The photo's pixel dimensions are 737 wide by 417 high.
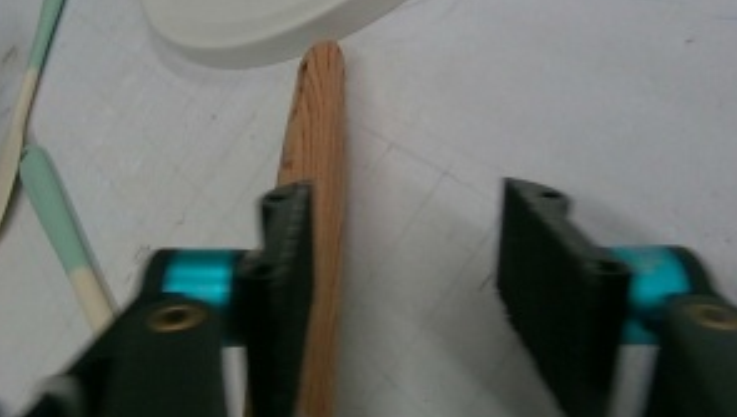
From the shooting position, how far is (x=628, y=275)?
66 millimetres

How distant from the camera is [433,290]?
5.05 inches

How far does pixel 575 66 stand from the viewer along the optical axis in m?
0.131

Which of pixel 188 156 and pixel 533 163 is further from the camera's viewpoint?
pixel 188 156

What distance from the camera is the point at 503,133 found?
0.134 m

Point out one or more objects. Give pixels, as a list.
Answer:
- whisk handle (316, 193)

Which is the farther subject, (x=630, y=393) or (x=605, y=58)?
(x=605, y=58)

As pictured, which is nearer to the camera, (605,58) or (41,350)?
(605,58)

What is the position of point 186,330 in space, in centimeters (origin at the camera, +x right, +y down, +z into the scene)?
(-2.1, 1.4, 6.3)

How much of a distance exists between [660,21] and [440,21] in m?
0.058

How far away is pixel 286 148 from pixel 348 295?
0.042 meters

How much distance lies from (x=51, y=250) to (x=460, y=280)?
18.4 centimetres

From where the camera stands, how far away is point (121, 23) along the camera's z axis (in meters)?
0.270

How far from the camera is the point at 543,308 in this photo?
8.0 cm

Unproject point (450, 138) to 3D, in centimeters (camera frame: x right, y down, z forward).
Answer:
(2.1, -1.8, 14.2)

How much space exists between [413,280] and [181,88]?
139 millimetres

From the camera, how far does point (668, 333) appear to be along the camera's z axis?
2.48 inches

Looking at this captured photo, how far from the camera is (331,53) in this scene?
162 mm
